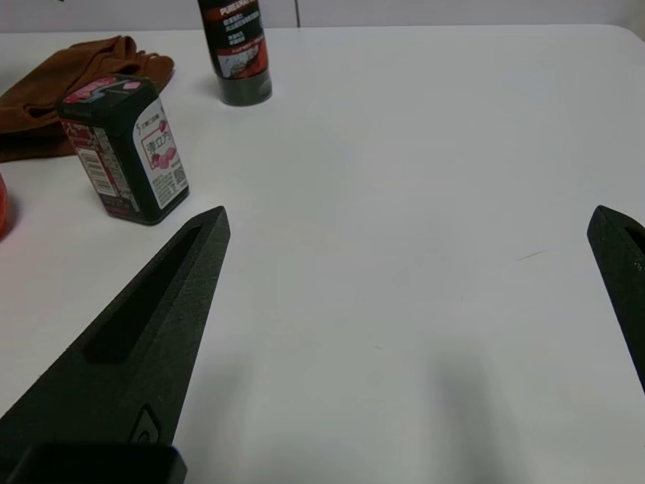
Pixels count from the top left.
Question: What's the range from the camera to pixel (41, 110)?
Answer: 37.1 cm

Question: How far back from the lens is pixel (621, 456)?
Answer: 17.4 cm

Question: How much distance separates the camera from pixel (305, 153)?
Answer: 36.4 cm

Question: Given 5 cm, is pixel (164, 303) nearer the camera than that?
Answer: No

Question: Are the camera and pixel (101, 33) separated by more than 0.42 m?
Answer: Yes

